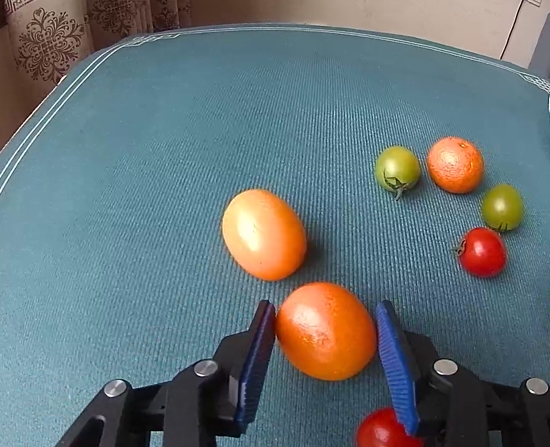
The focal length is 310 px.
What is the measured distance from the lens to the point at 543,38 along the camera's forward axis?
3.068 feet

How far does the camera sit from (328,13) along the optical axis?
111.1cm

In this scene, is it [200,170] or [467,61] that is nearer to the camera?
[200,170]

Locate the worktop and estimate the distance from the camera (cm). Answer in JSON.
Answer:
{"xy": [124, 163], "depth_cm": 20.5}

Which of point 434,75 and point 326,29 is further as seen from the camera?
point 326,29

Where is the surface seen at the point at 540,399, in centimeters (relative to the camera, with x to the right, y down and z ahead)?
(6.5, 4.5, 4.8)

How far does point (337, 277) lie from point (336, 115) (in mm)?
145

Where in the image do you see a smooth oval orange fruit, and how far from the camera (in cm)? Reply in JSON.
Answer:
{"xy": [325, 330], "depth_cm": 10.7}

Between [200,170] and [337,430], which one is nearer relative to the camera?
[337,430]

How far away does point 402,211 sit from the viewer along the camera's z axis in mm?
179

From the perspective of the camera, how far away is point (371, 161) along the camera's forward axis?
0.206 meters

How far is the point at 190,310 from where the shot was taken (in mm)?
143

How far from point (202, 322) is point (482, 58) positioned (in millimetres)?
560

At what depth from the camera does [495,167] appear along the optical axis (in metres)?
0.207

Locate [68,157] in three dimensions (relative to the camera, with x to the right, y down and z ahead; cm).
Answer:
(-17.3, -5.4, 21.2)

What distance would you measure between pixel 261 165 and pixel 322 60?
0.612 feet

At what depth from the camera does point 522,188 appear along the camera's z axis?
7.61 inches

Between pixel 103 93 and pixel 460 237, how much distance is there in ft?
1.126

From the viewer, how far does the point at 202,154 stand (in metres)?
0.207
